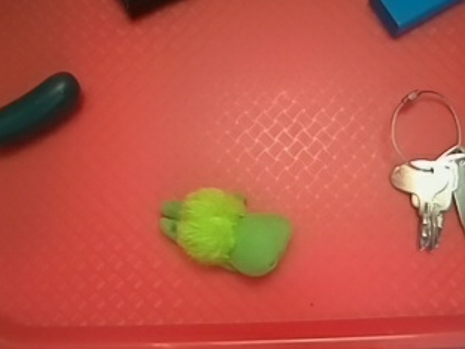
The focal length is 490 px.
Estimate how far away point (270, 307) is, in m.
0.289
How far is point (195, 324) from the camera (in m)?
0.287
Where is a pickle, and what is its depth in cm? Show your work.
Pixel: (26, 111)
Endpoints: (17, 99), (37, 134)
Span in pixels = sqrt((37 - 17)^2 + (134 - 99)^2) = 40 px
True span ≈ 2.2 cm
Depth = focal length * true span / span in pixels = 490 * 2.2 / 40 = 26.9 cm
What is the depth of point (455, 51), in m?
0.304
